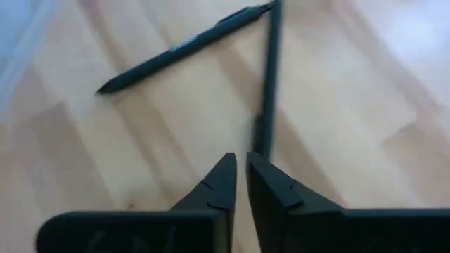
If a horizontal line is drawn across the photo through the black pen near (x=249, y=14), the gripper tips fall below it.
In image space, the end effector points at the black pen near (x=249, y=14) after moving up.
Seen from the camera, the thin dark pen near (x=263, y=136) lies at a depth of 154 mm.
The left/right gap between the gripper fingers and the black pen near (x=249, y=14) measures 9 mm right.
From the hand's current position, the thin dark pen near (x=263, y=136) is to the right.
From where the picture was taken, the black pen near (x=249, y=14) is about 177 mm away.
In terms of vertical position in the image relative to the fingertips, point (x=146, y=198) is further down.
